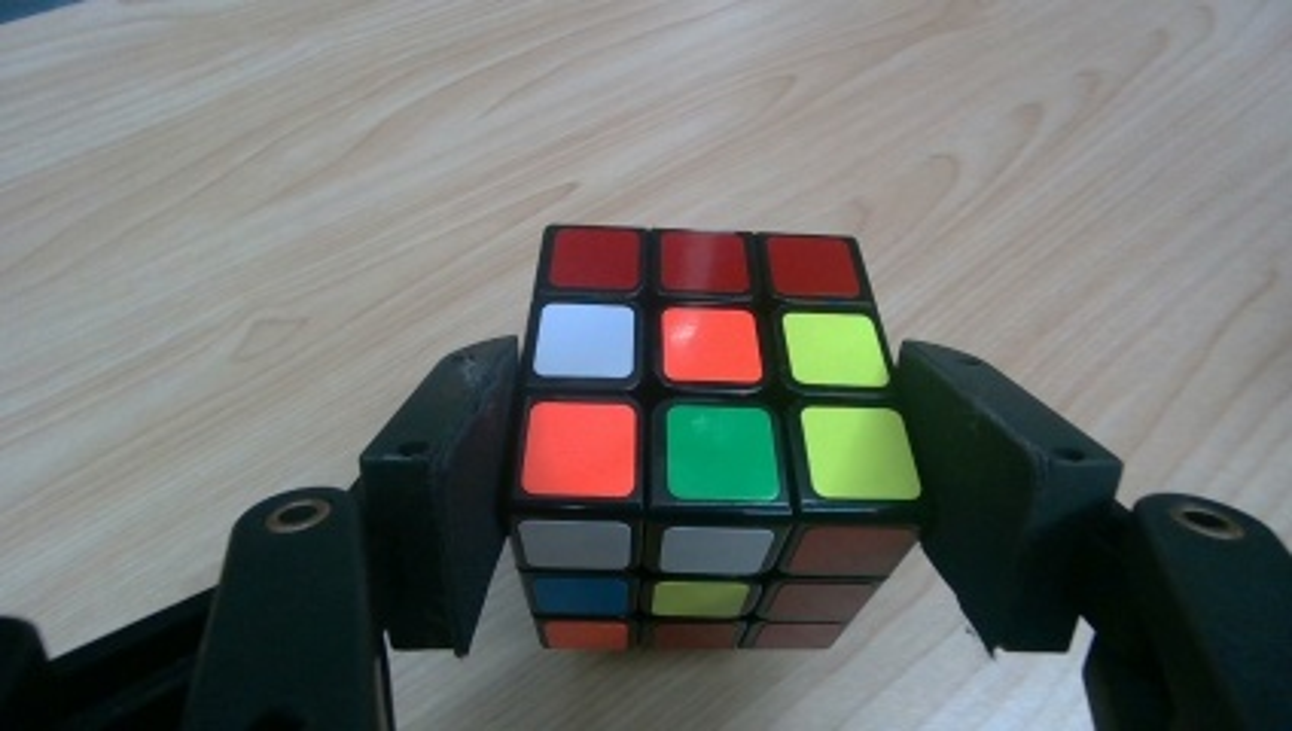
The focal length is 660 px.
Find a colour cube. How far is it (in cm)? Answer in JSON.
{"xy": [714, 504], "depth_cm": 8.5}
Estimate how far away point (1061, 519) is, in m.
0.070
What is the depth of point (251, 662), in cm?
5.1
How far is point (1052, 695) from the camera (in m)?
0.145
